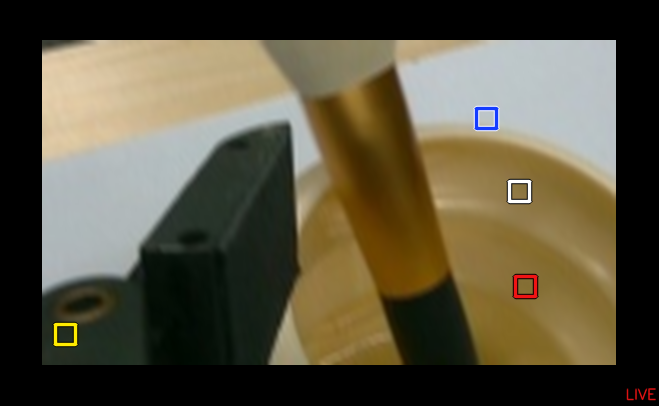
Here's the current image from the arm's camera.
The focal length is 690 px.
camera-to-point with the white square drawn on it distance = 168 mm
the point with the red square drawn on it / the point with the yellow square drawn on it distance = 143 mm
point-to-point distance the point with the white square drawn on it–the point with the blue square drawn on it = 148 mm
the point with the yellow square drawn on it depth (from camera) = 65 mm
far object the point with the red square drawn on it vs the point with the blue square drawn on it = the point with the blue square drawn on it
